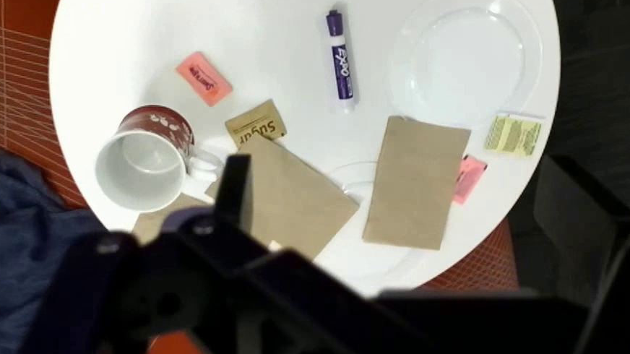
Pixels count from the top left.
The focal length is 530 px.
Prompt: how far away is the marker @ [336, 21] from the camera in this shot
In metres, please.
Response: Maybe 0.604 metres.

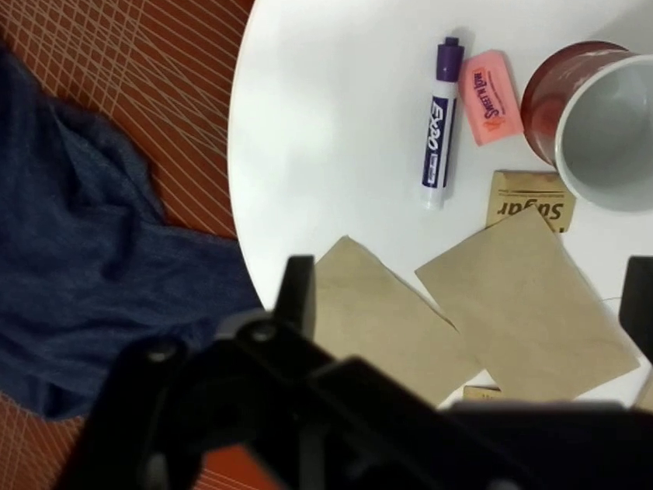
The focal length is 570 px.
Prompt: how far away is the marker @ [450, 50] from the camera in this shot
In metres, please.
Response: Maybe 0.383 metres.

